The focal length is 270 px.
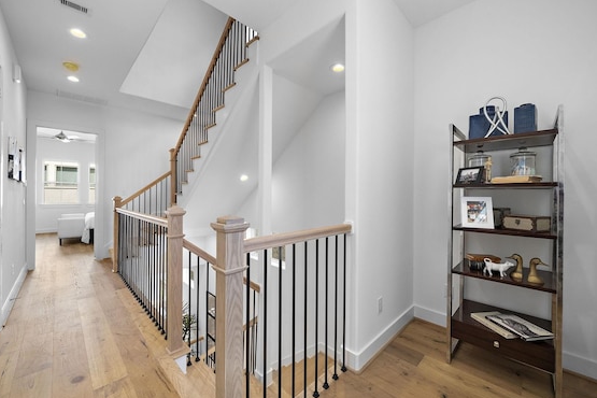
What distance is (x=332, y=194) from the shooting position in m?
3.45

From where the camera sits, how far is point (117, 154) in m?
5.05

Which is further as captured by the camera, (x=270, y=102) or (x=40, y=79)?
(x=40, y=79)

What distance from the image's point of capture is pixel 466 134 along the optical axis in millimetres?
2287

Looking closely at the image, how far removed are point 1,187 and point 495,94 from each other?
13.5ft

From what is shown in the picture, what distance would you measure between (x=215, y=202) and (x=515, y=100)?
4097 millimetres

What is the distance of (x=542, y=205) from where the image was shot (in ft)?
5.91

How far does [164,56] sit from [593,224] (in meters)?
5.44

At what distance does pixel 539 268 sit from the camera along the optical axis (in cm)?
185

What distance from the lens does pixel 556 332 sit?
4.57 ft

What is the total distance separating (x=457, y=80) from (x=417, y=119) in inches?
16.9

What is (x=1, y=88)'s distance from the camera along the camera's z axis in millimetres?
2487

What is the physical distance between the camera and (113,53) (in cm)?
321

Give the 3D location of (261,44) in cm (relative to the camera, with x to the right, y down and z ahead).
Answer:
(-34, -149, 261)

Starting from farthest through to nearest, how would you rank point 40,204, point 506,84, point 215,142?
point 40,204 > point 215,142 > point 506,84

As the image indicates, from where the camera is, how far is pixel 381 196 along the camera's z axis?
202 cm

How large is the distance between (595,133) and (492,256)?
98 centimetres

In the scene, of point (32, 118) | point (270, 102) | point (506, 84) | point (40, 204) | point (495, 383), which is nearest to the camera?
point (495, 383)

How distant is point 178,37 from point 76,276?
3.73 meters

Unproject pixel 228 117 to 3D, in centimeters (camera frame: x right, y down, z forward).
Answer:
(-80, -95, 319)

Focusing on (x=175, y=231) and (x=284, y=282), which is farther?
(x=284, y=282)

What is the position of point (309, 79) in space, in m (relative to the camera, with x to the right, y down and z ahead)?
(0.12, -1.29, 2.89)

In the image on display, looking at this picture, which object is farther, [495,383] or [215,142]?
[215,142]
